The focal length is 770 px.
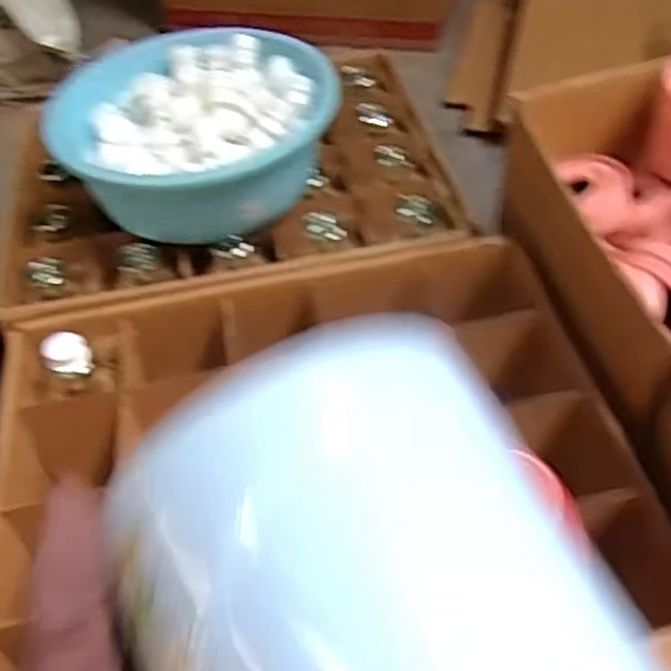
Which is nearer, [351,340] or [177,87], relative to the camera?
[351,340]

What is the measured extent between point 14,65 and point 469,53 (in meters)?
1.025

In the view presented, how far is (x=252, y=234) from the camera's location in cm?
98.0

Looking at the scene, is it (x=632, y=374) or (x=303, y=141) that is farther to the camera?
(x=303, y=141)

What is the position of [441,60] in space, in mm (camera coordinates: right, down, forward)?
(234, -611, 1740)

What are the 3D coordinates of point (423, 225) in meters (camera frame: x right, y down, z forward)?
(0.114, -0.144, 1.016)

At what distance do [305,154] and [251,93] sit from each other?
106 mm

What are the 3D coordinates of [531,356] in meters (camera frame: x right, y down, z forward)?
(0.239, 0.025, 0.948)

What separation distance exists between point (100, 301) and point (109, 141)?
0.218 meters

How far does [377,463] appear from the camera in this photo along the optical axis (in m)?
0.213

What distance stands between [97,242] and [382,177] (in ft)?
1.323

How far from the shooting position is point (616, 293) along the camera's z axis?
2.422 feet

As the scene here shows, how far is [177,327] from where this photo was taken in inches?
35.70

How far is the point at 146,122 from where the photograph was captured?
1038mm

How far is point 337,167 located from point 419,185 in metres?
0.122

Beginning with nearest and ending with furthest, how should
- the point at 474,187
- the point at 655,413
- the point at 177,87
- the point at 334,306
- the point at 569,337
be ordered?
the point at 655,413
the point at 569,337
the point at 334,306
the point at 177,87
the point at 474,187

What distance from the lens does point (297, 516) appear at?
204mm

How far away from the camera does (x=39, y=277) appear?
3.142 feet

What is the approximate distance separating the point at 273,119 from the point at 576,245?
1.370 ft

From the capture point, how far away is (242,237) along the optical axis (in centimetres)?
97.2

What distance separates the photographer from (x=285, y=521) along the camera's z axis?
20.3 cm

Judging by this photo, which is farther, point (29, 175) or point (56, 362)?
point (29, 175)

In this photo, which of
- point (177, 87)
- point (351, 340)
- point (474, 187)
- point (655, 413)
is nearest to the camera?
point (351, 340)
